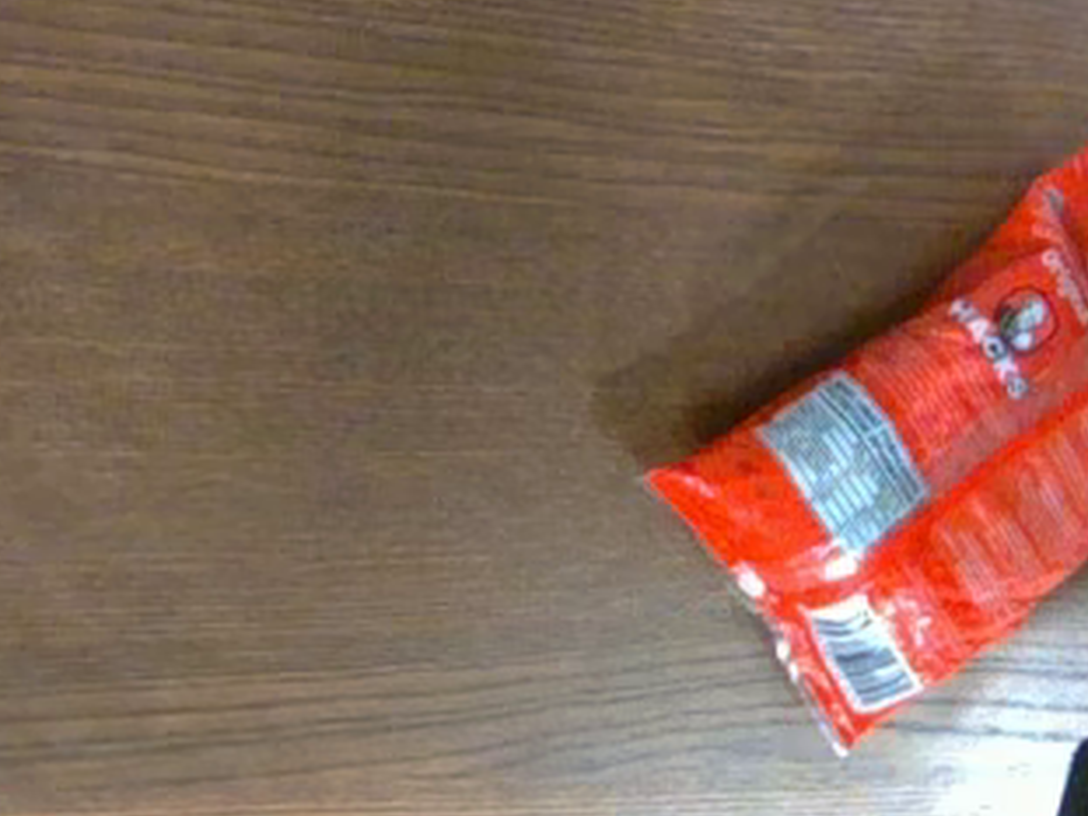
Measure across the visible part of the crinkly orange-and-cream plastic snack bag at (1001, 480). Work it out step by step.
True size ≈ 8.9 cm
Edges: (890, 332), (1071, 572)
Size in the image = √((1071 − 890)² + (572 − 332)²) = 301 px
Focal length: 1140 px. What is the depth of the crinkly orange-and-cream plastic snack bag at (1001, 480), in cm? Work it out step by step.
Distance from the camera = focal length × true size / size in the image = 1140 × 8.9 / 301 = 33.7 cm
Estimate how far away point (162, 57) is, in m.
0.300
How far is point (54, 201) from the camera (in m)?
0.299
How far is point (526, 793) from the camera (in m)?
0.344
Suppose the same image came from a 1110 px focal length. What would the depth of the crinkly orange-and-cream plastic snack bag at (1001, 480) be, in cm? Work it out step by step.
Distance from the camera = focal length × true size / size in the image = 1110 × 8.9 / 301 = 32.8 cm
